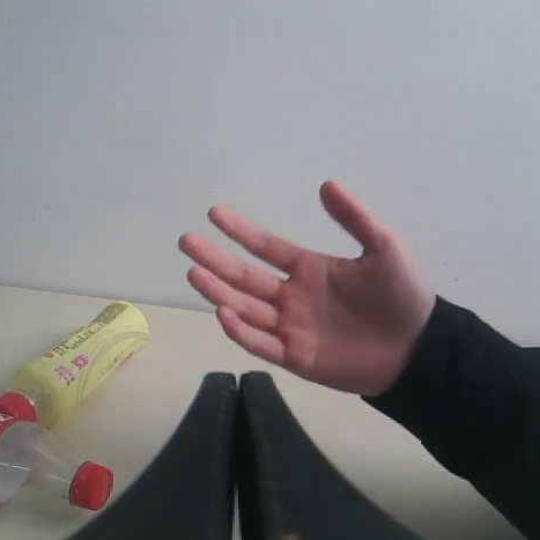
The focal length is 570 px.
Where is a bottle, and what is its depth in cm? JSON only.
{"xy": [49, 386], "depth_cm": 51.5}
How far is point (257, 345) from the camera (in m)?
0.33
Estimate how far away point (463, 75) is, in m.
0.60
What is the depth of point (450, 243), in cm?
67.4
